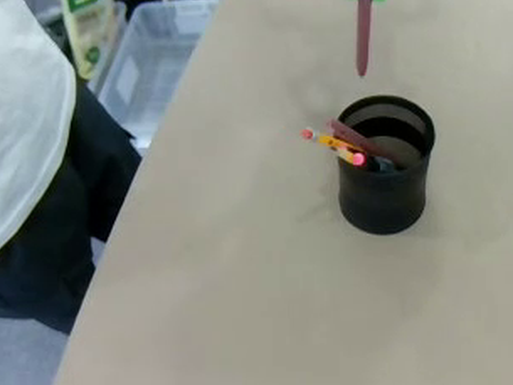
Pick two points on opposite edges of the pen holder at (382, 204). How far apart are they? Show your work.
Physical size ≈ 12.3 cm
Edge pixels: (384, 234), (388, 96)
Size in pixels = √((388 − 384)² + (234 − 96)²) = 138 px
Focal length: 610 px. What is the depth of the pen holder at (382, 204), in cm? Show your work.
Depth = focal length × physical size ÷ size in pixels = 610 × 12.3 ÷ 138 = 54.4 cm
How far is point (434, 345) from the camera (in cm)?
51.0
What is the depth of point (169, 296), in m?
0.55
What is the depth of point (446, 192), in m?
0.57
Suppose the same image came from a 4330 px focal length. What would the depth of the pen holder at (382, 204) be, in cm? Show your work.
Depth = focal length × physical size ÷ size in pixels = 4330 × 12.3 ÷ 138 = 385.9 cm
